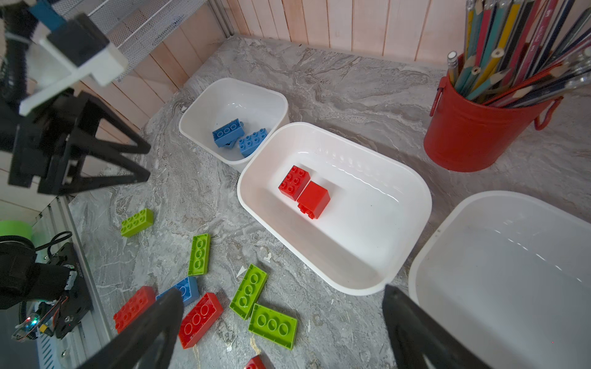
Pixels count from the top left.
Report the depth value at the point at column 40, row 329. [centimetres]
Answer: It's about 39.6 cm away.
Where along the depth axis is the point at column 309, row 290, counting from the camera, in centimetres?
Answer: I'd estimate 29.1 cm.
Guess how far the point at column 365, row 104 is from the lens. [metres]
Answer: Depth: 0.404 m.
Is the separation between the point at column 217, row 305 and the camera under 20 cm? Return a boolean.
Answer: False
